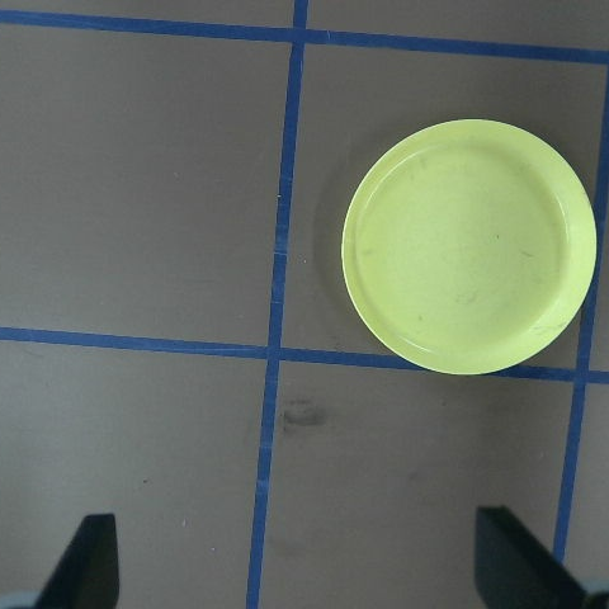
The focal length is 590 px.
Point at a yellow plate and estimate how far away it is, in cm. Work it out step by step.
Position in the image: (468, 246)
Opposite edges: (377, 338), (560, 155)
Apparent span = √((560 - 377)² + (338 - 155)²) = 259 px
Actual span ≈ 18.7 cm
Depth = focal length × actual span / apparent span = 590 × 18.7 / 259 = 42.6 cm
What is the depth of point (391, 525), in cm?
46.4
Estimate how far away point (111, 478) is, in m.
0.464
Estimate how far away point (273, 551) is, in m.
0.467
